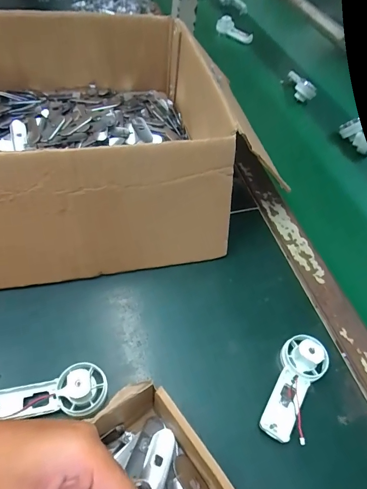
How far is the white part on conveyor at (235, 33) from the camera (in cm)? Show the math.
Opposite edges: (216, 21), (253, 37)
Real span ≈ 8.8 cm
Span in pixels = √((253 − 216)² + (37 − 21)²) = 40 px
Focal length ≈ 340 px
Distance from the camera = focal length × real span / span in pixels = 340 × 8.8 / 40 = 74.8 cm
